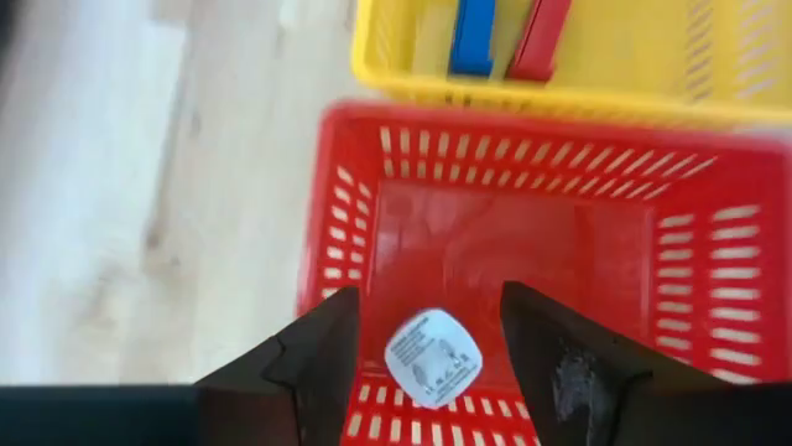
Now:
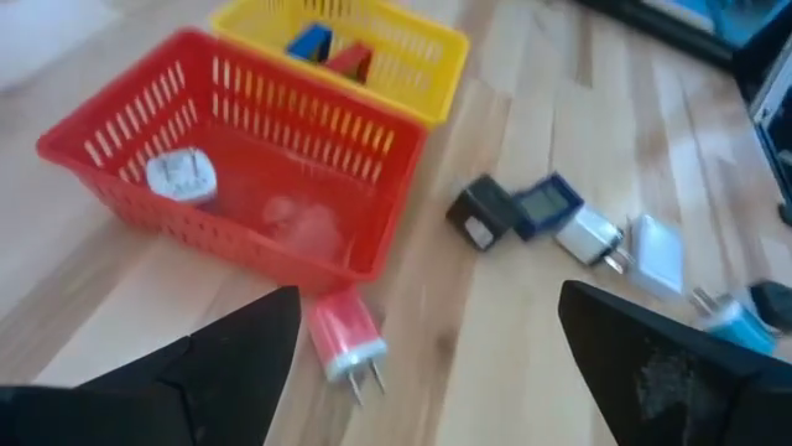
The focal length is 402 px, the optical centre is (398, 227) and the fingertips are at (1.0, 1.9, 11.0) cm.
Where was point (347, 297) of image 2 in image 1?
out of view
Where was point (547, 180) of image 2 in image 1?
out of view
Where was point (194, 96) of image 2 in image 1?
[365, 174]
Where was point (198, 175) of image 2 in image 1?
[454, 352]
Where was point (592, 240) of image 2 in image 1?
out of view
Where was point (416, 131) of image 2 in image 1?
[774, 155]
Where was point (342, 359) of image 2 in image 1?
out of view
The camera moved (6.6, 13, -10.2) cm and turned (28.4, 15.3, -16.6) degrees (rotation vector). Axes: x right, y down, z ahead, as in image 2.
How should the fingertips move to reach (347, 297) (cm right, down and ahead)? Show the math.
In image 1: out of view, so can't triangulate
Estimated depth ~ 19.9 cm
Right of the camera = (x - centre x) * depth / focal length = (347 - 398) * 19.9 / 402 = -2.5 cm
Down from the camera = (y - centre y) * depth / focal length = (297 - 227) * 19.9 / 402 = 3.5 cm
From the fingertips = (right, down, depth) - fingertips = (-2.5, 3.5, 19.9) - (1.0, 1.9, 11.0) = (-3.5, 1.6, 8.9) cm
Would closing now pinch that exact spot? no
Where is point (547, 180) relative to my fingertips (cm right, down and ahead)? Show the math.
In image 1: out of view, so can't triangulate
Estimated depth ~ 31.9 cm
Right of the camera = (x - centre x) * depth / focal length = (547 - 398) * 31.9 / 402 = 11.8 cm
Down from the camera = (y - centre y) * depth / focal length = (180 - 227) * 31.9 / 402 = -3.7 cm
From the fingertips = (right, down, depth) - fingertips = (11.8, -3.7, 31.9) - (1.0, 1.9, 11.0) = (10.8, -5.6, 20.9) cm
Would closing now pinch that exact spot? no
